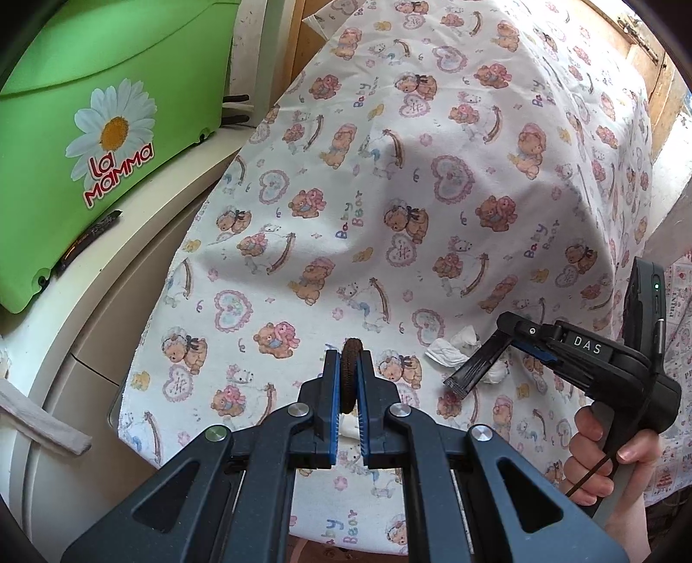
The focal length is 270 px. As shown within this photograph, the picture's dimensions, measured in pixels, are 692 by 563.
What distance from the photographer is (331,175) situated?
0.21 metres

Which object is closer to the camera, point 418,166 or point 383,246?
point 418,166

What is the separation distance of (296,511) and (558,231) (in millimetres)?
277

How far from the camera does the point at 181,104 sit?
0.21 metres

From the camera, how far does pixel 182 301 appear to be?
18.1cm

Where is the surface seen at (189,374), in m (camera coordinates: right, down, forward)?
(-0.111, 0.061, 0.161)

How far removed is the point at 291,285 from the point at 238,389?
0.09m

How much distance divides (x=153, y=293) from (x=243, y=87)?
1.165ft

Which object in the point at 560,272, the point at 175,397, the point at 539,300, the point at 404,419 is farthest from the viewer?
the point at 539,300

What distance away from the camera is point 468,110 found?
0.16 m

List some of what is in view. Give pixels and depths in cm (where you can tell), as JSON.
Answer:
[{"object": "worktop", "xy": [302, 224], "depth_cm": 20.8}, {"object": "green La Mamma box", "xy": [87, 143]}]

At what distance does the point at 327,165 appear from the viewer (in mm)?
215

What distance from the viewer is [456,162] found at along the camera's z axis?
163 millimetres

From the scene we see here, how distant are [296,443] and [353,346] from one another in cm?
5.3

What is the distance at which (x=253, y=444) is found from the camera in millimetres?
62

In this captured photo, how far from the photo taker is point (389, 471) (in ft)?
0.49

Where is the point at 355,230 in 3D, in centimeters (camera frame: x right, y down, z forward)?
(0.8, -4.4, 19.6)

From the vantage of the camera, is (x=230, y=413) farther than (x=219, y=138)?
No
